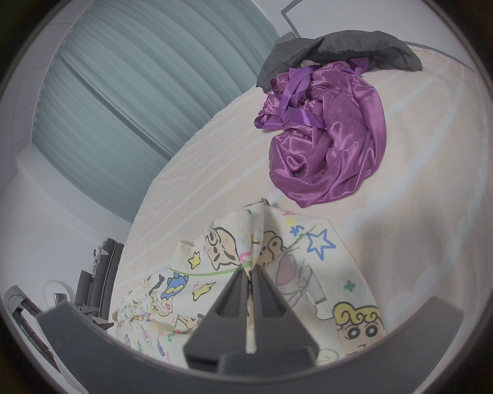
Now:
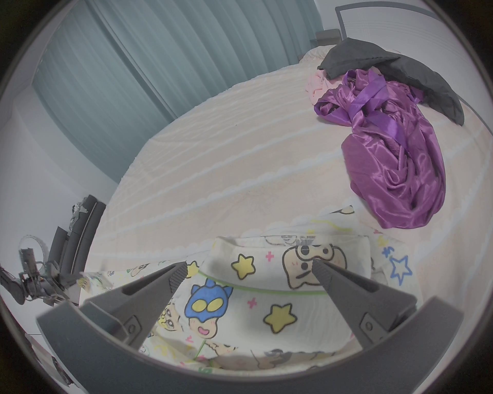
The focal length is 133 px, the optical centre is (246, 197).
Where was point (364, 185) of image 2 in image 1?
[275, 178]
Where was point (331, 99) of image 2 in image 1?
[266, 111]
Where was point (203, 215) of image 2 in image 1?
[184, 230]
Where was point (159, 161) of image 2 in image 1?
[160, 197]
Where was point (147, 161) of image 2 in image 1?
[153, 199]
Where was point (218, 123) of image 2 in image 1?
[199, 155]
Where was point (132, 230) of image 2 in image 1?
[144, 255]
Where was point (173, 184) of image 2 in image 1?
[169, 213]
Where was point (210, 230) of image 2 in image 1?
[187, 238]
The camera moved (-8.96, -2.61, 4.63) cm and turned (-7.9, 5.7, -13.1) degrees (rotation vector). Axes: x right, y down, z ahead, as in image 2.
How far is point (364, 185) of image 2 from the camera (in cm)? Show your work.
In image 1: (275, 178)
Lens distortion: too large to triangulate
Depth by eye ≈ 10.0 cm
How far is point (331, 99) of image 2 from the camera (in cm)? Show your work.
In image 1: (266, 111)
Lens distortion: too large to triangulate
Depth by eye ≈ 17.7 cm
